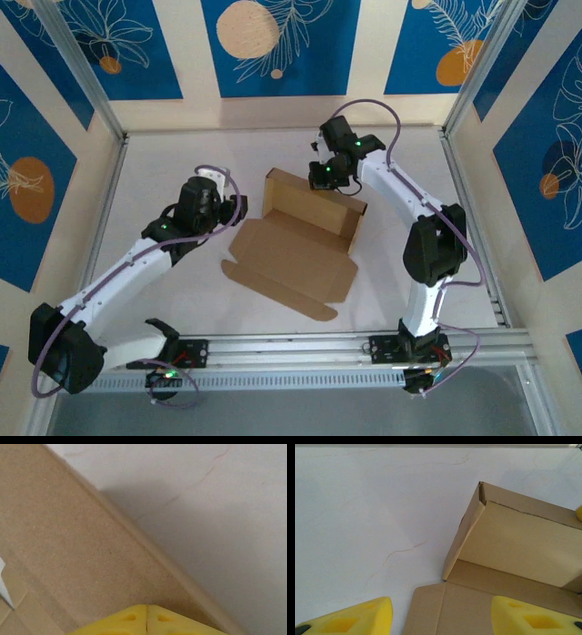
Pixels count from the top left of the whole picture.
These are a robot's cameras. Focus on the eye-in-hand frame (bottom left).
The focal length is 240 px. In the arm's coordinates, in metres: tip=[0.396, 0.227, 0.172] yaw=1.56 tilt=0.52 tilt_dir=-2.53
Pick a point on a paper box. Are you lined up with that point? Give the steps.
Paper box: pixel (54, 524)
Going straight down, the gripper lands at: (196, 556)
Error right in the image ~ -0.045 m
Error up in the image ~ 0.036 m
Image right, in the arm's axes = (cos(yaw), sin(yaw)) = (cos(1.56), sin(1.56)) = (0.011, 1.000)
Image up, in the arm's axes = (-sin(yaw), cos(yaw)) = (-1.000, 0.011)
Move = error right * image right + error up * image up = -0.045 * (0.011, 1.000) + 0.036 * (-1.000, 0.011) = (-0.036, -0.045) m
New position = tip + move = (0.396, 0.227) + (-0.036, -0.045) = (0.360, 0.182) m
Distance to move = sqrt((-0.036)**2 + (-0.045)**2) = 0.058 m
Lined up (within 0.02 m)? 0.058 >= 0.02, so no
